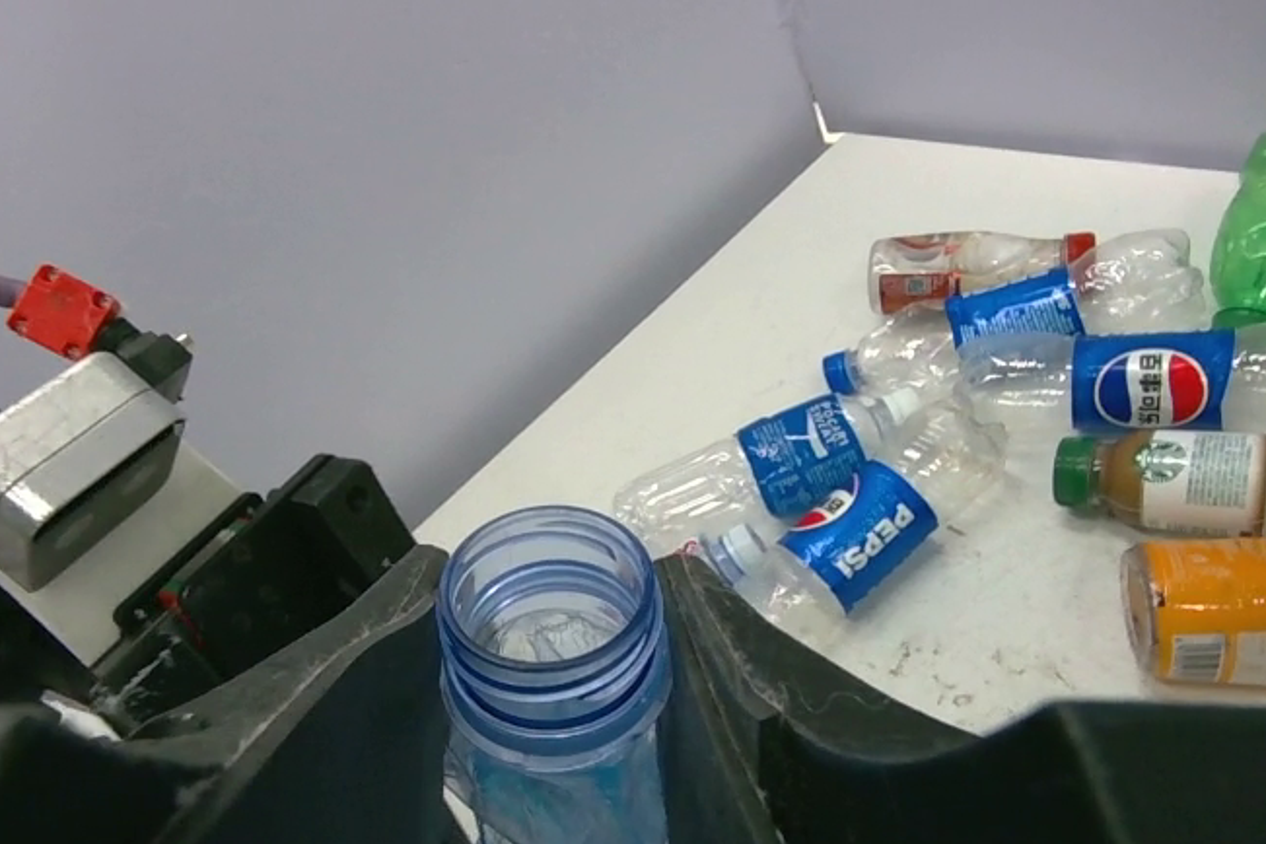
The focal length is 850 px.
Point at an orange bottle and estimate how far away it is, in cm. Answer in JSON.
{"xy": [1251, 611], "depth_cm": 36.0}
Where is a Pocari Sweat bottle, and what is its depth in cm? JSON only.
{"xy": [1132, 286], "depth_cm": 51.1}
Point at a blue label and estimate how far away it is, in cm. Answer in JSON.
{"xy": [1148, 378], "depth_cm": 46.1}
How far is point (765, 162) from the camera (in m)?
0.881
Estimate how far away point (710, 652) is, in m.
0.096
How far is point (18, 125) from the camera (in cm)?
54.2
